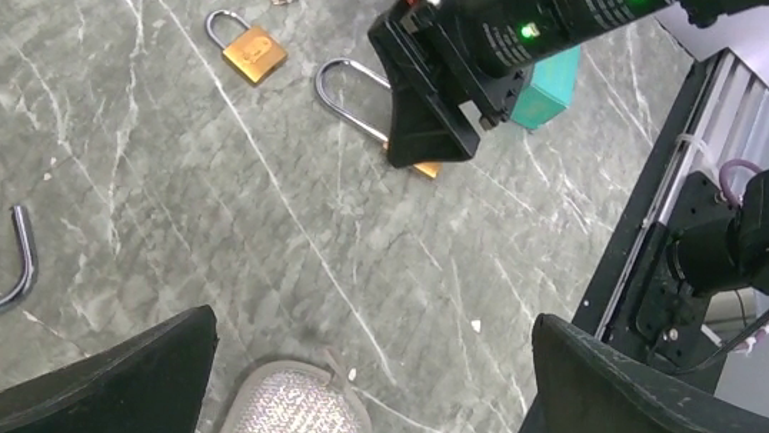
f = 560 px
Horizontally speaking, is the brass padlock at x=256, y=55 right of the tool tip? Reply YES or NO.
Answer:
NO
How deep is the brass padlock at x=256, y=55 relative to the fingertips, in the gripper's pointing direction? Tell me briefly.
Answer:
Roughly 28.1 cm.
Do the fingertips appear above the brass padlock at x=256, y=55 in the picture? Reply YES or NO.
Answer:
NO.
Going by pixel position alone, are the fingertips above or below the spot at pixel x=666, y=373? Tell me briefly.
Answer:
In the picture, the fingertips are above the spot at pixel x=666, y=373.
